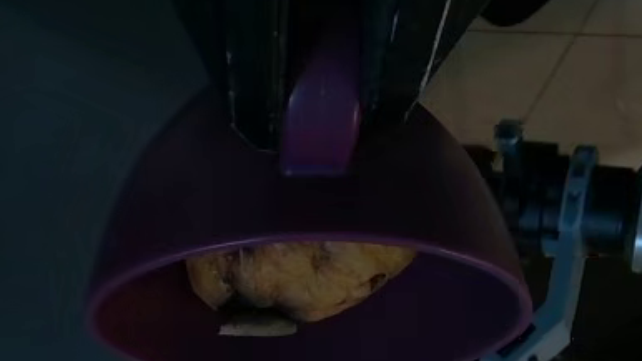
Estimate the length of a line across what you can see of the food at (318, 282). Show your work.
Physical size ≈ 4.7 cm
Opposite edges: (204, 300), (402, 269)
Apparent size = √((402 − 204)² + (300 − 269)²) = 200 px
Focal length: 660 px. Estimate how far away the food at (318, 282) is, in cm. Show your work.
Distance = focal length × physical size ÷ apparent size = 660 × 4.7 ÷ 200 = 15.5 cm
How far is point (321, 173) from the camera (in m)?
0.095
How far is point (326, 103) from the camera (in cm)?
8.7
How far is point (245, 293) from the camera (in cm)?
15.5
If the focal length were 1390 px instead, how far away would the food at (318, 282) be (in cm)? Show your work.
Distance = focal length × physical size ÷ apparent size = 1390 × 4.7 ÷ 200 = 32.7 cm
